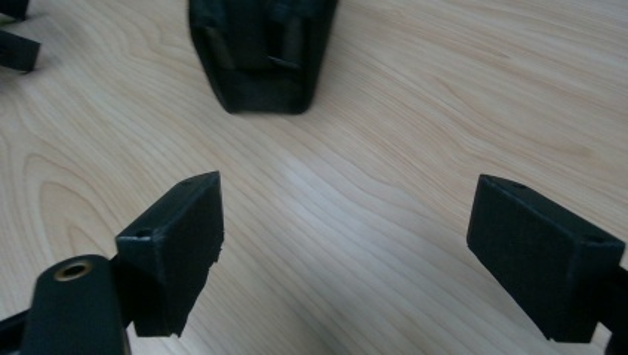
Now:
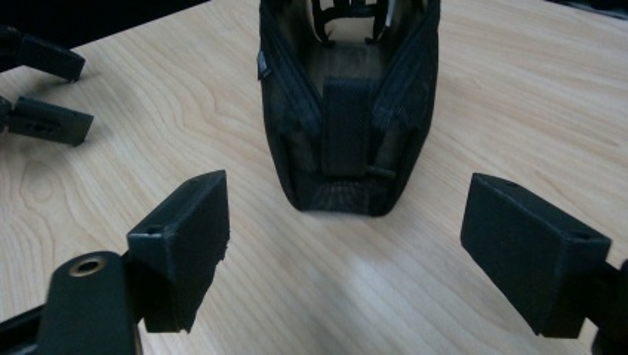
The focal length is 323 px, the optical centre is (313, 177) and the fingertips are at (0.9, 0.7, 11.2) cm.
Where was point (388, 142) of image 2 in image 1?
[290, 35]
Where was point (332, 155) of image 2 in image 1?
[240, 44]
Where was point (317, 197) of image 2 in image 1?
[242, 97]
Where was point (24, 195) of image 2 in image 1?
out of view
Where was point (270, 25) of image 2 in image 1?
out of view
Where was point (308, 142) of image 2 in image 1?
[222, 38]
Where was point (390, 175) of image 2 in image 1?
[296, 68]
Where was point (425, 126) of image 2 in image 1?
[324, 20]
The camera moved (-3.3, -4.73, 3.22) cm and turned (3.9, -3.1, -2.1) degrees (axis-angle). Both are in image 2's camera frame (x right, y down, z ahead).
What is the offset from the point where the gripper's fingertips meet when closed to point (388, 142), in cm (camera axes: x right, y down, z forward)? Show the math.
Match in image 1: (290, 35)
Lens distortion: small
With the camera's turn undone = (290, 35) rotated by (-3.9, 3.1, 2.1) degrees = (313, 60)
Shift in y = 60 - 142 = -82 px
Pixels from centre = 60 - 177 = -117 px
Depth = (focal length * move down - pixels from centre * move ahead) / shift = (323 * (-4.73) - (-117) * 3.22) / (-82) = (-1527.79 - (-376.74)) / (-82) = -1151.05 / (-82) = 14.0 cm
Right of the camera = (x - centre x) * depth / focal length = (388 - 313) * 14.0 / 323 = 3.3 cm
Down from the camera = (y - centre y) * depth / focal length = (142 - 177) * 14.0 / 323 = -1.5 cm
From the fingertips = (right, down, depth) - fingertips = (3.3, -1.5, 14.0) - (0.9, 0.7, 11.2) = (2.4, -2.2, 2.8) cm
Between the fingers? no
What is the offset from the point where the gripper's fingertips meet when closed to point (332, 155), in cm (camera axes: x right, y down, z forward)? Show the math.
Match in image 1: (240, 44)
Lens distortion: small
With the camera's turn undone = (240, 44) rotated by (-3.9, 3.1, 2.1) degrees = (264, 68)
Shift in y = 68 - 155 = -87 px
Pixels from centre = 68 - 177 = -109 px
Depth = (focal length * move down - pixels from centre * move ahead) / shift = (323 * (-4.73) - (-109) * 3.22) / (-87) = (-1527.79 - (-350.98)) / (-87) = -1176.81 / (-87) = 13.5 cm
Right of the camera = (x - centre x) * depth / focal length = (332 - 313) * 13.5 / 323 = 0.8 cm
Down from the camera = (y - centre y) * depth / focal length = (155 - 177) * 13.5 / 323 = -0.9 cm
From the fingertips = (right, down, depth) - fingertips = (0.8, -0.9, 13.5) - (0.9, 0.7, 11.2) = (-0.1, -1.6, 2.3) cm
Between the fingers? no
